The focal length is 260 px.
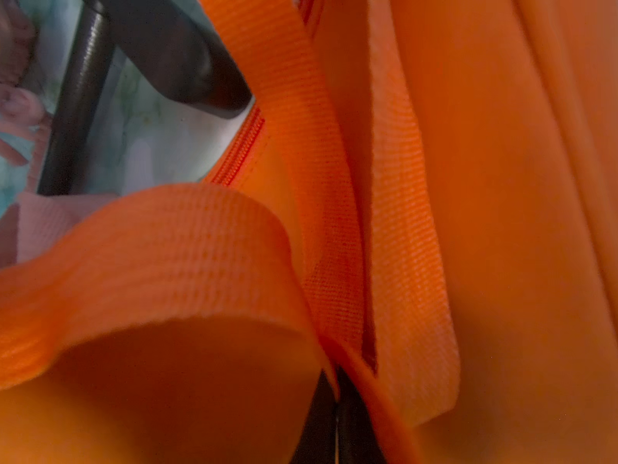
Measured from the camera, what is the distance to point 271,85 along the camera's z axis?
3.42 inches

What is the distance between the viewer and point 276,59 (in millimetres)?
83

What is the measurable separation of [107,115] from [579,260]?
0.703 feet

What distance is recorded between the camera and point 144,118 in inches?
5.42

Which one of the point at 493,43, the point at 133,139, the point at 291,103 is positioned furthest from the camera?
the point at 133,139

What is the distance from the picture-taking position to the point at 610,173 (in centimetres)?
6.9

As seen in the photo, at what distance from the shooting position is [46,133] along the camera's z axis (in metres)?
0.142

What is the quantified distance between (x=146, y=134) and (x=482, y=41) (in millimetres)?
149

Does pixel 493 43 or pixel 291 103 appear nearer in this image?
pixel 493 43

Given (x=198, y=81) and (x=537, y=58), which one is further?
(x=198, y=81)

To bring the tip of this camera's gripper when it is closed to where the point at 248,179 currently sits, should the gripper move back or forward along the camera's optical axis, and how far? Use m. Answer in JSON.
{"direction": "forward", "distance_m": 0.022}

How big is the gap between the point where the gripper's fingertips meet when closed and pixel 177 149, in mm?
118

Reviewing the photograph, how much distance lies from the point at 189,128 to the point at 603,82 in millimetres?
153

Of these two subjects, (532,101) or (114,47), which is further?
(114,47)

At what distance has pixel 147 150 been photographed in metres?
0.139

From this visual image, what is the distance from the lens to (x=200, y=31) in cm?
9.1

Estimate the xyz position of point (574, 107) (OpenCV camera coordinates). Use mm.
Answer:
(76, -33, 67)

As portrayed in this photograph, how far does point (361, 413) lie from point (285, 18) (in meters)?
0.106

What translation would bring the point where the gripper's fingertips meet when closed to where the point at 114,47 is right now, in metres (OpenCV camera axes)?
(-0.098, -0.129, 0.030)

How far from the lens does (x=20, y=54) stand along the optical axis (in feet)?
0.530

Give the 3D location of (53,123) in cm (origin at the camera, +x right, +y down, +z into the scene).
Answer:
(-12.6, -5.0, 13.7)

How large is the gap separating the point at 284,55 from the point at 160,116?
8.4cm

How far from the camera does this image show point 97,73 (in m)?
0.127

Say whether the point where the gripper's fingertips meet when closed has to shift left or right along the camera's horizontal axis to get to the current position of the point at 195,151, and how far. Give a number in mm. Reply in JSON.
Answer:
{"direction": "left", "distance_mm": 62}

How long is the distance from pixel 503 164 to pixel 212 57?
0.101 meters

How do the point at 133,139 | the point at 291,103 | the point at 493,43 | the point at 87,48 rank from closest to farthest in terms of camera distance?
the point at 493,43 → the point at 291,103 → the point at 87,48 → the point at 133,139

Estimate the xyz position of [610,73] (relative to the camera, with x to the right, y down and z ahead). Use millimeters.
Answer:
(86, -42, 67)
